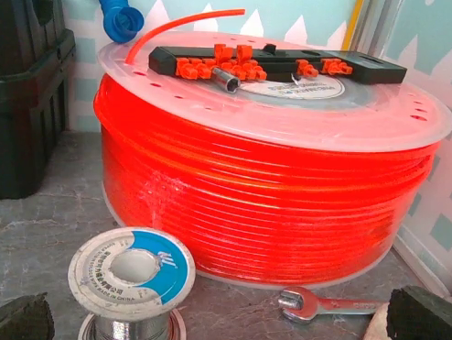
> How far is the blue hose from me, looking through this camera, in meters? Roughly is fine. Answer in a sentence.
The camera's distance to the blue hose comes out to 0.31 m.
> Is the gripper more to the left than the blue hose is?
no
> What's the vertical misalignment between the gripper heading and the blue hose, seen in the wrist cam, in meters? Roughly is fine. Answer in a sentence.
In the end effector frame, the vertical misalignment between the approach axis and the blue hose is 0.06 m up.
